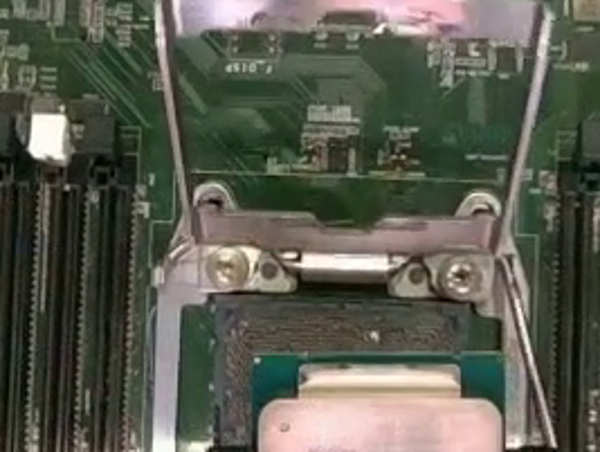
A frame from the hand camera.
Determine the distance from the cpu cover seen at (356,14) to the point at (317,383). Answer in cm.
roughly 7.5 cm
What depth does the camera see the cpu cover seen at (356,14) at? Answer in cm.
roughly 18.2 cm
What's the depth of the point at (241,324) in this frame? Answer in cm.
roughly 18.3 cm
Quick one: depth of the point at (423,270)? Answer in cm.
roughly 18.2 cm
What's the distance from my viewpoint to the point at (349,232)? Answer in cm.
roughly 18.2 cm
